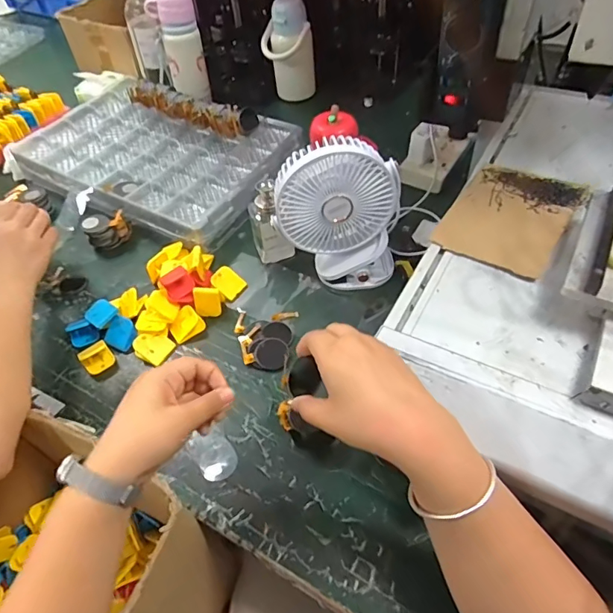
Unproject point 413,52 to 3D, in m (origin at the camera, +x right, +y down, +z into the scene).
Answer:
(0.220, -0.522, 0.963)

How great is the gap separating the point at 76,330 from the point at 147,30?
64.9 centimetres

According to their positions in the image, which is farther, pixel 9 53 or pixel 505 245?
pixel 9 53

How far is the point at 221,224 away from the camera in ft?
2.323

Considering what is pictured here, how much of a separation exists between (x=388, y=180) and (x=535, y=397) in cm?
30.3

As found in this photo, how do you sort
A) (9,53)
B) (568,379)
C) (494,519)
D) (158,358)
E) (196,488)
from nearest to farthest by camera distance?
1. (494,519)
2. (568,379)
3. (196,488)
4. (158,358)
5. (9,53)

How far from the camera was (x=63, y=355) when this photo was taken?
0.613m

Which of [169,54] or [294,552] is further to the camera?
[169,54]

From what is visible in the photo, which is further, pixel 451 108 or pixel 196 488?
pixel 451 108

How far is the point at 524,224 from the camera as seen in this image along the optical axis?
486mm

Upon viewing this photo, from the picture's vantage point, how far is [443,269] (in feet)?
1.507

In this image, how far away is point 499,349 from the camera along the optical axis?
396mm

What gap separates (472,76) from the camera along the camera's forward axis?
584 millimetres

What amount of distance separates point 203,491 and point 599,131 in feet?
2.072

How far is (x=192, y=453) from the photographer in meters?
0.510

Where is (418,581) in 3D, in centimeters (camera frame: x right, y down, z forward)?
(10.0, 24.5, 41.3)

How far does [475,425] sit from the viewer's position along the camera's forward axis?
0.370 meters

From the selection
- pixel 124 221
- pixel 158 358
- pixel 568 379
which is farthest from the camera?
pixel 124 221

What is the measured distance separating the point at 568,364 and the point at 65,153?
0.857m

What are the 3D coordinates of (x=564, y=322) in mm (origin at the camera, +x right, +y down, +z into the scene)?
(229, 14, 412)

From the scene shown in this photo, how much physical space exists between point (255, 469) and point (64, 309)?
0.377 m

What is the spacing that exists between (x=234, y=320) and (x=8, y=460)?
292 mm

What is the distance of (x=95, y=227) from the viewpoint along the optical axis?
0.720 meters
